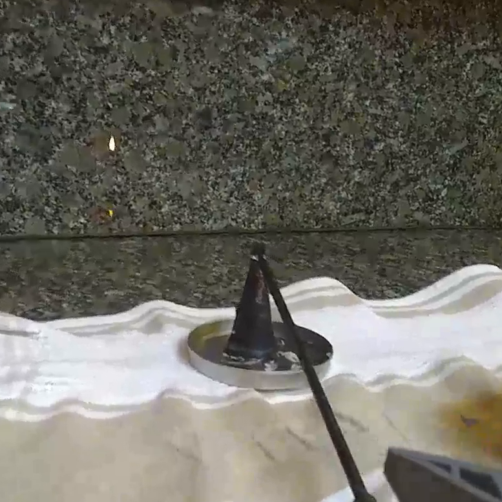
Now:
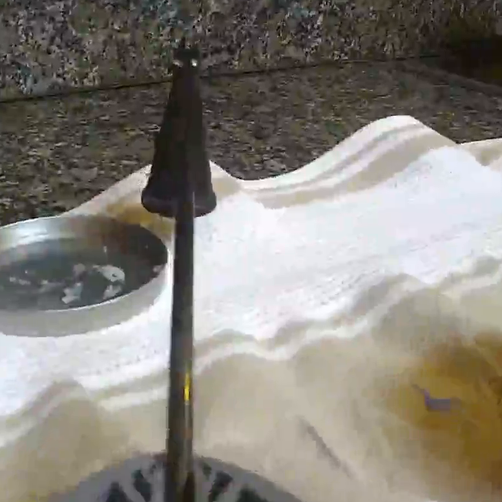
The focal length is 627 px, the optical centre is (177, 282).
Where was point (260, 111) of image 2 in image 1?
[386, 258]
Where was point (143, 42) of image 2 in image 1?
[298, 200]
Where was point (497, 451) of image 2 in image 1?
[499, 441]
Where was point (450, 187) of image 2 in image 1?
out of view
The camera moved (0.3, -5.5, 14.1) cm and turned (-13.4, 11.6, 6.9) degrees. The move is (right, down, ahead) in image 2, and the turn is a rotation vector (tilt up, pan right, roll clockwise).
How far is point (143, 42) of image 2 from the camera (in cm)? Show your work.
Match in image 1: (298, 200)
Lens distortion: small
Corrected for the turn = (298, 200) rotated by (13.4, -11.6, -6.9) degrees = (152, 39)
Disparity in x = 152 - 143 = 9 px, too small to triangulate
Depth by eye ≈ 54.5 cm
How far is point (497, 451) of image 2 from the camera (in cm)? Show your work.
Match in image 1: (499, 441)
Lens distortion: too large to triangulate
Depth by eye ≈ 16.5 cm
